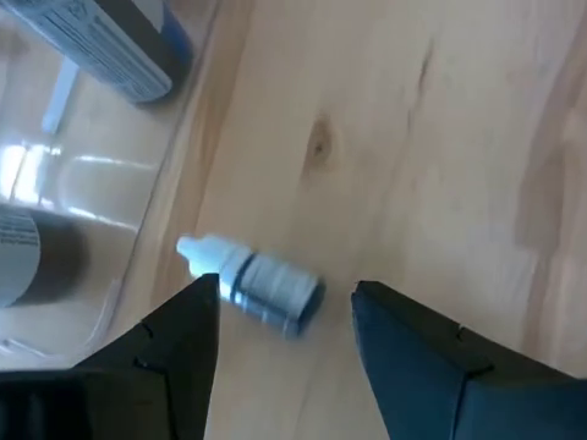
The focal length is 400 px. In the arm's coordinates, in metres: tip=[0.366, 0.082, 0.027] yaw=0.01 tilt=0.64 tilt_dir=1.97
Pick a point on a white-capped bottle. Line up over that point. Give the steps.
White-capped bottle: pixel (257, 284)
Where the gripper would land: (300, 296)
Offset right in the picture ≈ -0.014 m
Offset up in the picture ≈ 0.004 m
Picture right, in the arm's axes = (cos(yaw), sin(yaw)) = (cos(0.01), sin(0.01)) = (1.000, 0.010)
Picture up, in the arm's axes = (-sin(yaw), cos(yaw)) = (-0.010, 1.000)
Move = offset right × picture right + offset up × picture up = -0.014 × (1.000, 0.010) + 0.004 × (-0.010, 1.000) = (-0.014, 0.004) m
Target = tip + move = (0.366, 0.082) + (-0.014, 0.004) = (0.352, 0.086) m
Distance to move = √((-0.014)² + 0.004²) = 0.015 m
Lined up already (within 0.02 m)? 0.015 < 0.02, so yes
